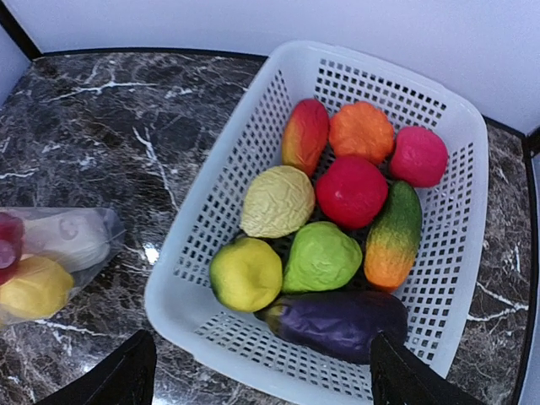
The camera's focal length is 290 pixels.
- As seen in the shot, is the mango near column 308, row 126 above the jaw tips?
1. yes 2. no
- 1
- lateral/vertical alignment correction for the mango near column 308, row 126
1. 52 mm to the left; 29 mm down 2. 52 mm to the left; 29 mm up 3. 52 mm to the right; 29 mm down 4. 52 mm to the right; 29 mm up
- 4
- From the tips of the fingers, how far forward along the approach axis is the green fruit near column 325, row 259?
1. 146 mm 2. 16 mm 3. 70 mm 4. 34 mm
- 1
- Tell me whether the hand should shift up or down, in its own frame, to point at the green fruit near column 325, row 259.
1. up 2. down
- 2
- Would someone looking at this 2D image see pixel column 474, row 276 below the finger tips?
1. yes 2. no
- 2
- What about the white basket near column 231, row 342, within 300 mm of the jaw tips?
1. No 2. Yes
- 2
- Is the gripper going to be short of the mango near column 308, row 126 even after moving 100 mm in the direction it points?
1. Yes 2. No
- 1
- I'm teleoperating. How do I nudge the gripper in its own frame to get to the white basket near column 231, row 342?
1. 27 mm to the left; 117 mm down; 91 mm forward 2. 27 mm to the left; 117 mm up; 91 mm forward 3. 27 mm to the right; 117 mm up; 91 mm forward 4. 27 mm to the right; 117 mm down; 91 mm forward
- 1
